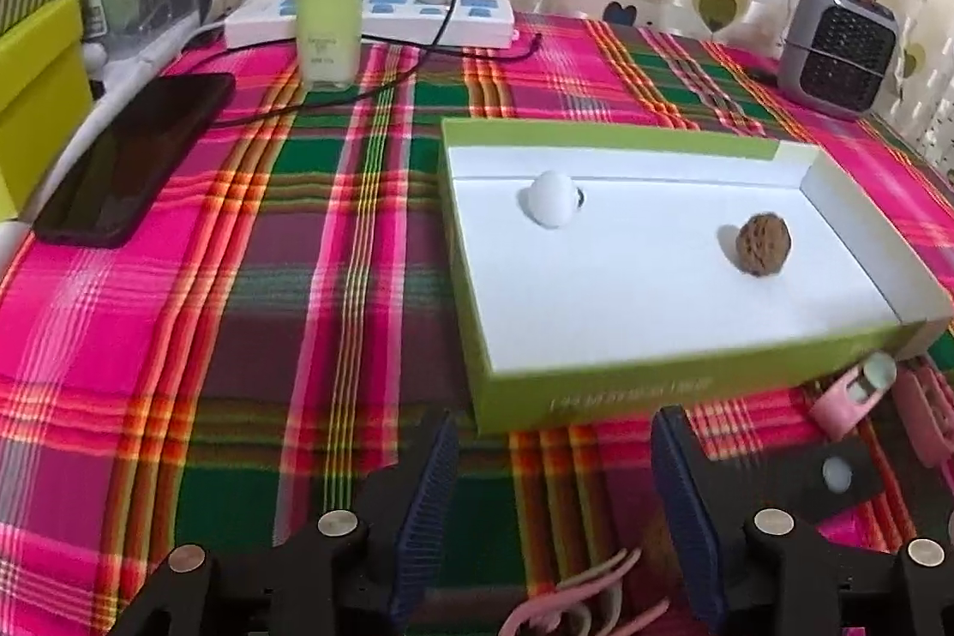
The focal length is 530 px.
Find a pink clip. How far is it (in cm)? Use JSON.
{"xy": [922, 398], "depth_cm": 19.4}
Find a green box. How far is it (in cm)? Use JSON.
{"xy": [723, 169], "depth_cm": 30.2}
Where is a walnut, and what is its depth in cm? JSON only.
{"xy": [765, 243], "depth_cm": 24.3}
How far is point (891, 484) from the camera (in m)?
0.180
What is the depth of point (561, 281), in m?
0.227
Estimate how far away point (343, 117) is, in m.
0.298
